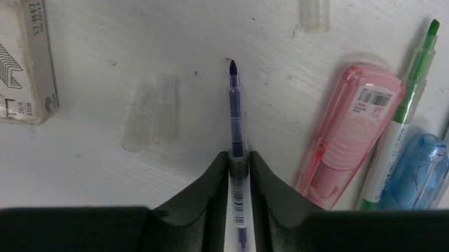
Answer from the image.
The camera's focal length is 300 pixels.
(1) If the white labelled block at 25,55 and the thin blue pen at 233,104 got mixed up and traded places, where would the thin blue pen at 233,104 sit relative to the white labelled block at 25,55 afterward, left or right?
Solution: left
(2) Would a robot that believes the thin blue pen at 233,104 is further left than the green pen at 404,119 in this view be mistaken?
Solution: no
(3) If something struck the green pen at 404,119 on its left as seen in the photo, would the green pen at 404,119 move toward the edge or the middle of the frame?
Solution: the edge
(4) Turn this photo upside down. Is the gripper then to the left or right of the white labelled block at 25,55?
Solution: left
